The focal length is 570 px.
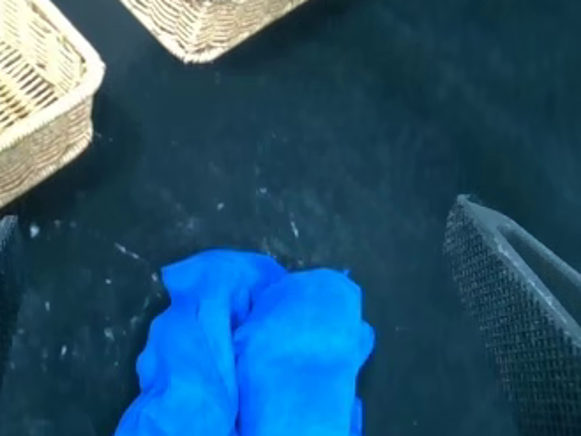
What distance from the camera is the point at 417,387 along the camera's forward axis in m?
0.390

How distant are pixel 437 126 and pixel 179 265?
0.270 meters

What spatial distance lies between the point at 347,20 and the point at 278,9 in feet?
0.246

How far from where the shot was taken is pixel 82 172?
1.209ft

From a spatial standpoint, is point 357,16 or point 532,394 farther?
point 357,16

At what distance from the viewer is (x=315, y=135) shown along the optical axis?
45.8cm

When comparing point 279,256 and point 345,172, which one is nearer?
point 279,256

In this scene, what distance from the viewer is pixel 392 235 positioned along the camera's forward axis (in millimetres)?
440

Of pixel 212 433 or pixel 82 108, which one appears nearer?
pixel 212 433

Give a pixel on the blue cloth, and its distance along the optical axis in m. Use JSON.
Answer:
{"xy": [256, 380], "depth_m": 0.301}

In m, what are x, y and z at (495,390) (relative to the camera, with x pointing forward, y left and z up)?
(0.410, -0.136, -0.118)

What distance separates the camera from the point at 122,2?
0.440m

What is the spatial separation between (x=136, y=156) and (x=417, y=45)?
0.957 feet

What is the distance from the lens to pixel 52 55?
1.152 feet

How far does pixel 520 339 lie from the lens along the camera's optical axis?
0.334ft

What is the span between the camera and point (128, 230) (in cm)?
36.2

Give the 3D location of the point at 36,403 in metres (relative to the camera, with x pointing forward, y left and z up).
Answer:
(0.294, 0.141, -0.103)

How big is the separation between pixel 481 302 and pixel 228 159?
319mm
